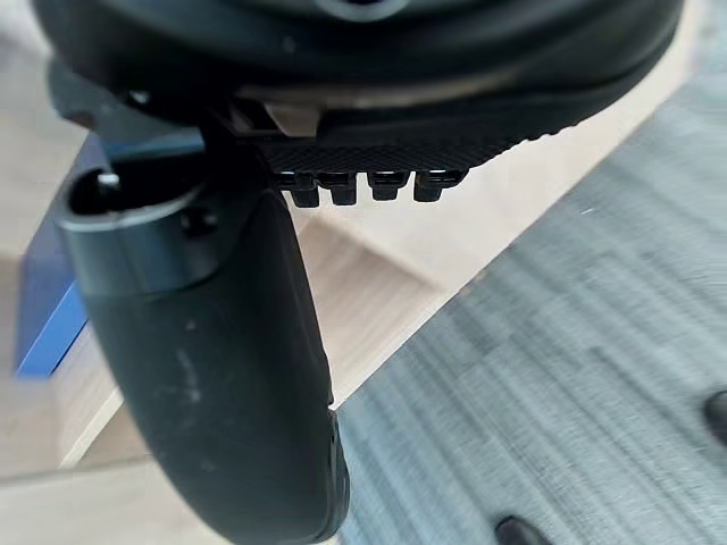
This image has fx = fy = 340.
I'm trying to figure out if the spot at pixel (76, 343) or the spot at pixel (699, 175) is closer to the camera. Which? spot at pixel (76, 343)
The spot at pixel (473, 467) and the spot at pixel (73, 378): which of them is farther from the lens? spot at pixel (473, 467)
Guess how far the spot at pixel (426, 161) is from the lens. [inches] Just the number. 3.1
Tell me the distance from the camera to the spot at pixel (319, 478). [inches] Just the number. 3.1
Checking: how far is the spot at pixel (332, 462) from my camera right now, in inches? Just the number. 3.4
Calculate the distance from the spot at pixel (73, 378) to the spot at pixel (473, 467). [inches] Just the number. 23.1
